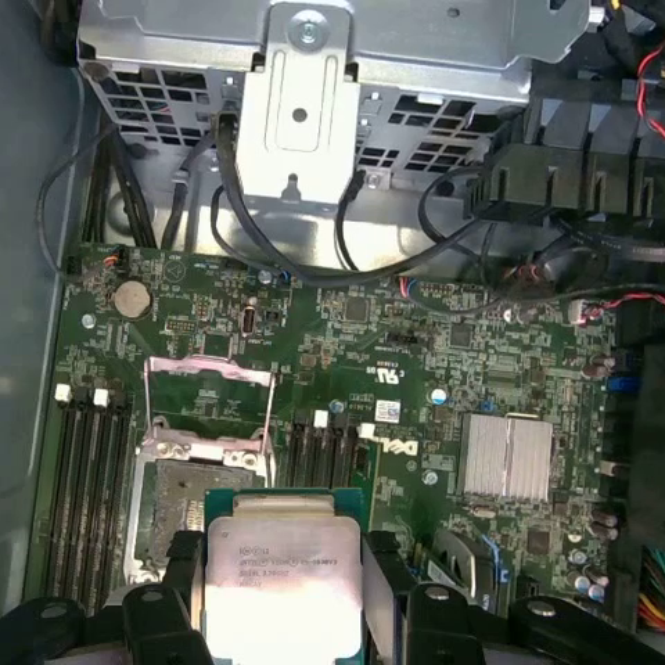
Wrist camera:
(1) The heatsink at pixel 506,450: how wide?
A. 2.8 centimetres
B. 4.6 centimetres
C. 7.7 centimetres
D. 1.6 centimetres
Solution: B.
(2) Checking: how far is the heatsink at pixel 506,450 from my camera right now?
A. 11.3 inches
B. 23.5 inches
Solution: A.
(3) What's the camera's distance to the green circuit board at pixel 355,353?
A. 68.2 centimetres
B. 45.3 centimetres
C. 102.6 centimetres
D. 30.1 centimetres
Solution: D.
